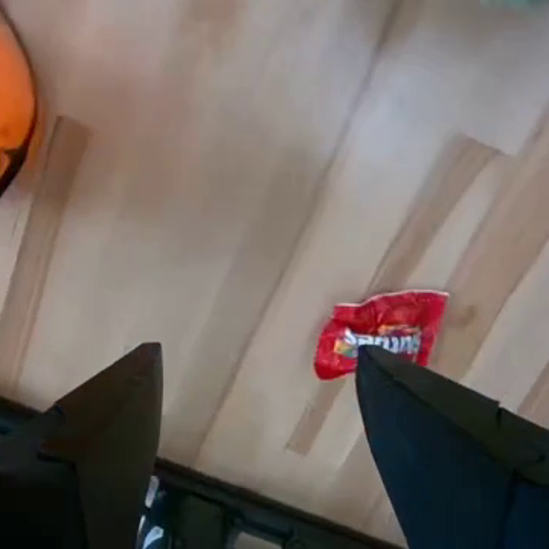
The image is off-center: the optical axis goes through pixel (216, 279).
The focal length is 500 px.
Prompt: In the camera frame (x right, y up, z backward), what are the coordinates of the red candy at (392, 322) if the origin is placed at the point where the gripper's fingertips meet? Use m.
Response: [0.099, -0.008, -0.196]

